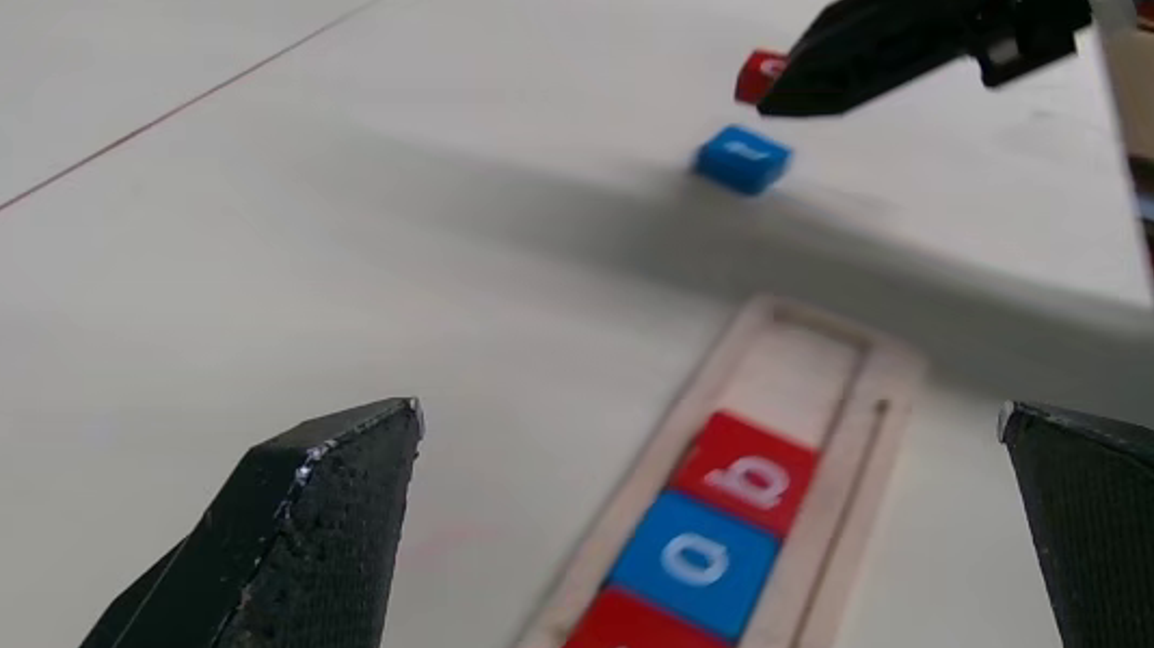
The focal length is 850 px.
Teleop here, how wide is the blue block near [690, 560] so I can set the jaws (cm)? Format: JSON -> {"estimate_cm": 3.1}
